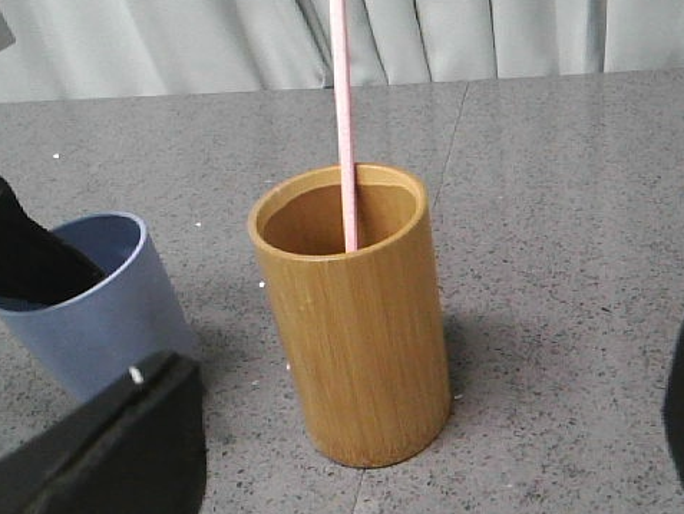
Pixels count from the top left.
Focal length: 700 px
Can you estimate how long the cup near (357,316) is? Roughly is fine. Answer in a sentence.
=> The object referred to as the cup near (357,316) is roughly 15 cm long.
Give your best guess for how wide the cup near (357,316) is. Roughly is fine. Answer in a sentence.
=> Measured across, the cup near (357,316) comes to 8 cm.
